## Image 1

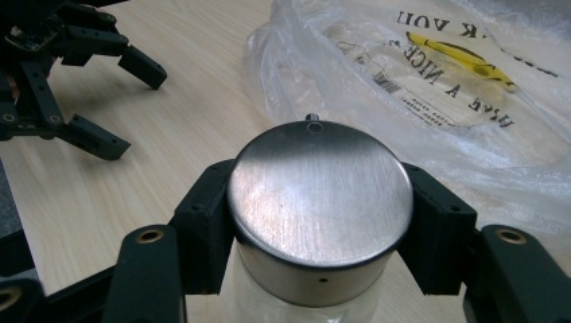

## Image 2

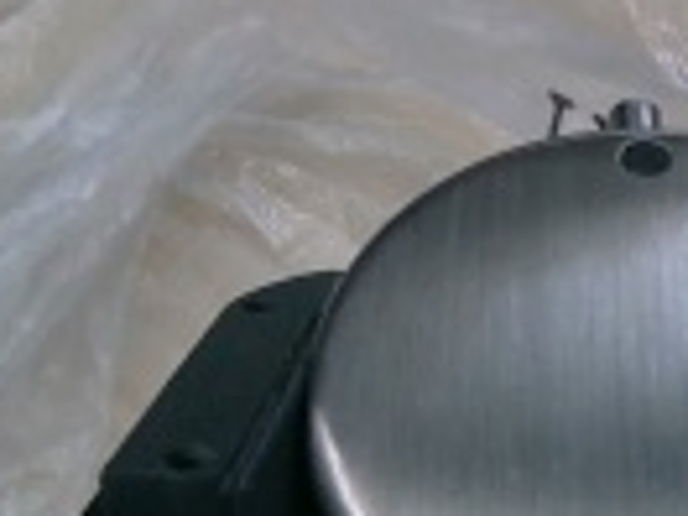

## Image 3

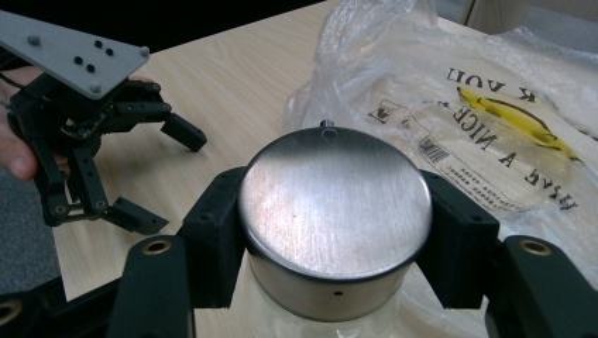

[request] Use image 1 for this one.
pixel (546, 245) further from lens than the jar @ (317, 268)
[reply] yes
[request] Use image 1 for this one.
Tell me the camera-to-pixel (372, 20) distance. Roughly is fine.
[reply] 37 cm
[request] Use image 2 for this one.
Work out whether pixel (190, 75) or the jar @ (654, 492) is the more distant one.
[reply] pixel (190, 75)
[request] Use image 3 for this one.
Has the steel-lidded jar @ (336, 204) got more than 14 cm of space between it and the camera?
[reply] no
